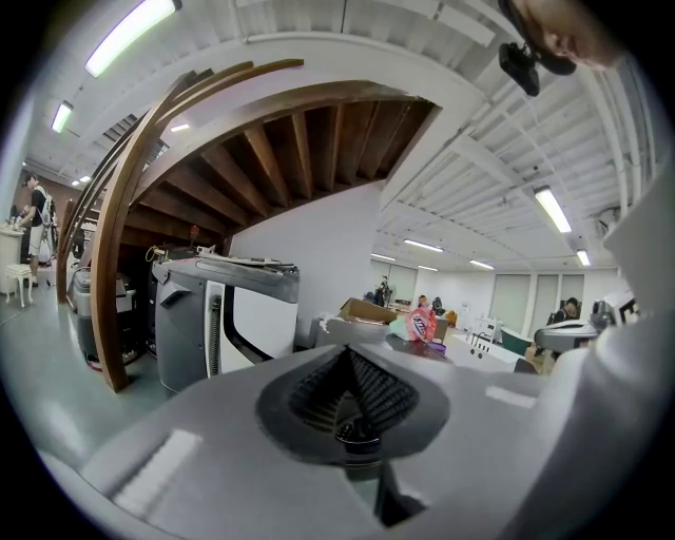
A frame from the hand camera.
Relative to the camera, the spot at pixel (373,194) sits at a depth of 1.94 m.
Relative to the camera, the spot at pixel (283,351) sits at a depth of 0.63 m.
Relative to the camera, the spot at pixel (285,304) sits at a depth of 0.64 m.
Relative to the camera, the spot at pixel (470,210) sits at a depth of 2.15 m.
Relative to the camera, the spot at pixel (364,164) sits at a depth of 1.57 m.
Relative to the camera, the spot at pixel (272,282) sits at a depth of 0.64 m.
